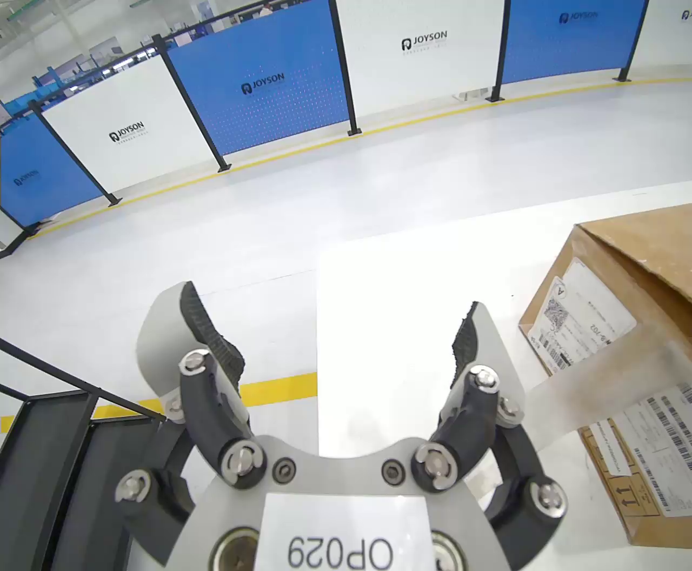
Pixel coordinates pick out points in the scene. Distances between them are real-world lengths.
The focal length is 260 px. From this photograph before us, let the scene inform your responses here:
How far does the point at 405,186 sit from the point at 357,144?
0.94 m

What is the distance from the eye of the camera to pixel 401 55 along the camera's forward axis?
213.7 cm

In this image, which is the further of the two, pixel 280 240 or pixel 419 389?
pixel 280 240

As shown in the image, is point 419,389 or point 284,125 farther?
point 284,125

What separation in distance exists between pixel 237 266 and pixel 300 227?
49.1 centimetres

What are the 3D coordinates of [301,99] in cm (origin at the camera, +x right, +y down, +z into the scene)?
(-32.6, -179.2, 233.3)

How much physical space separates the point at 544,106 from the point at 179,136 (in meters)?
3.50

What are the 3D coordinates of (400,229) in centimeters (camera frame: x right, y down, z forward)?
(38.3, -38.0, 156.0)

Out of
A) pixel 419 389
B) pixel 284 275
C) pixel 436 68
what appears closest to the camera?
pixel 419 389

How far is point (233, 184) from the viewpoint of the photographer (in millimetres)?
2435

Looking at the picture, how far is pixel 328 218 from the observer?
5.827ft

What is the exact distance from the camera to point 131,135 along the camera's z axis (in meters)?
2.40

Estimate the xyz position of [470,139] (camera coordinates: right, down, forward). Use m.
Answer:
(1.108, -1.277, 2.091)

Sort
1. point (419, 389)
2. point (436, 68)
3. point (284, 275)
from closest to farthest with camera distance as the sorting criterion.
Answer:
point (419, 389) < point (284, 275) < point (436, 68)

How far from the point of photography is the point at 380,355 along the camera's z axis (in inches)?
13.95

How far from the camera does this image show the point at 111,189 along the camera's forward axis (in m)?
2.77

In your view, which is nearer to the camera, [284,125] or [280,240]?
[280,240]

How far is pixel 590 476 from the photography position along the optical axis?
273 millimetres

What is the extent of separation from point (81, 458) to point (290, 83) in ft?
9.60

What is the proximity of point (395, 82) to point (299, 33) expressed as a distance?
0.91 metres

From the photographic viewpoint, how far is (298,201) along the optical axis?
1.99 m

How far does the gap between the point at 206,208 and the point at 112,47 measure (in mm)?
4523

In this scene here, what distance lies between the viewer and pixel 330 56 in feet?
6.92
